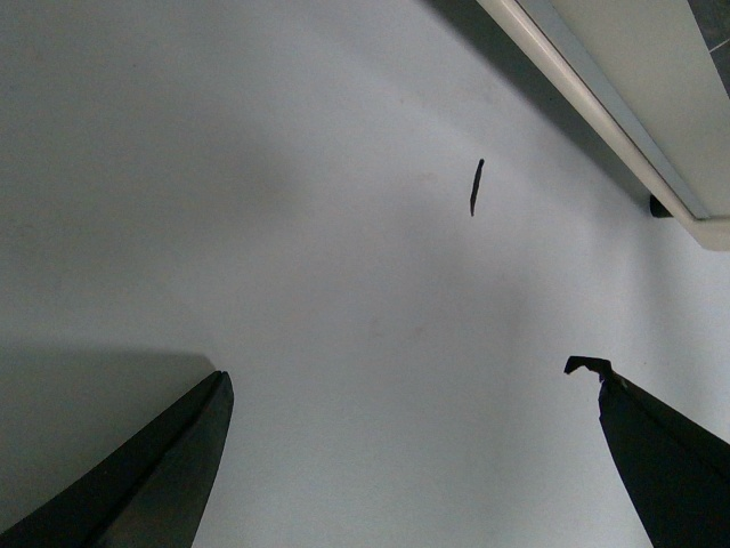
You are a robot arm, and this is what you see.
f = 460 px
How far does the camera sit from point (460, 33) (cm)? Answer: 15.6 cm.
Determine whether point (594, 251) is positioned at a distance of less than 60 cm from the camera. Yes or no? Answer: Yes.
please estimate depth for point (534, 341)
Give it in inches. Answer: 7.5 in.
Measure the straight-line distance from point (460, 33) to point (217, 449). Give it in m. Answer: 0.150 m.
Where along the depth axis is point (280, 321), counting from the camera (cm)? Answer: 11.0 cm.
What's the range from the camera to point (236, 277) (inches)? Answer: 4.1 in.
